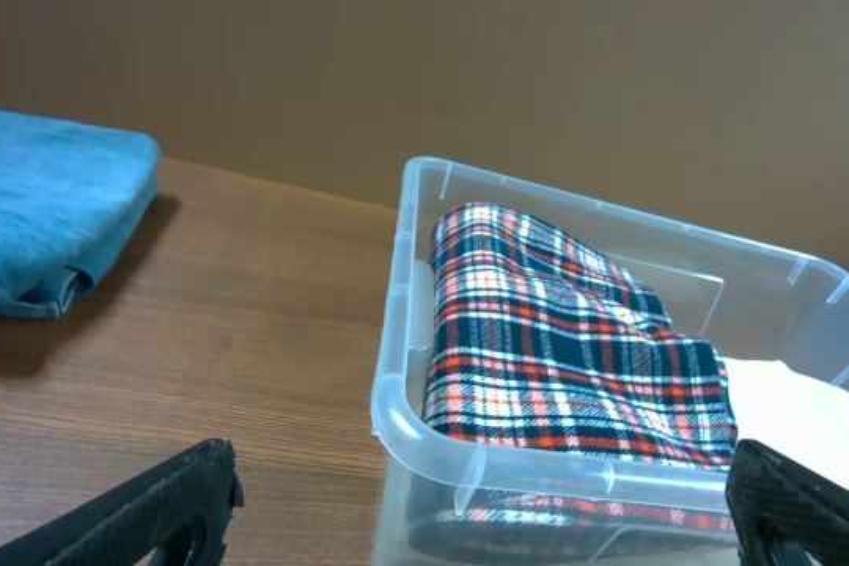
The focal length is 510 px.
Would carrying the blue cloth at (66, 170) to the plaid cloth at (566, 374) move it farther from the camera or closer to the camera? Closer
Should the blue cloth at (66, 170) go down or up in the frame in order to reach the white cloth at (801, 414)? Down
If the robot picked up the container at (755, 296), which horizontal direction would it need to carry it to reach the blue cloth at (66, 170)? Left
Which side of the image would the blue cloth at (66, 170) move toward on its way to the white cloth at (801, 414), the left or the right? Right
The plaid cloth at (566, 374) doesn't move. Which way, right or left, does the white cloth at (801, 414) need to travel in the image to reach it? Left
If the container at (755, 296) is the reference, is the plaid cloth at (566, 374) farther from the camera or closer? Closer
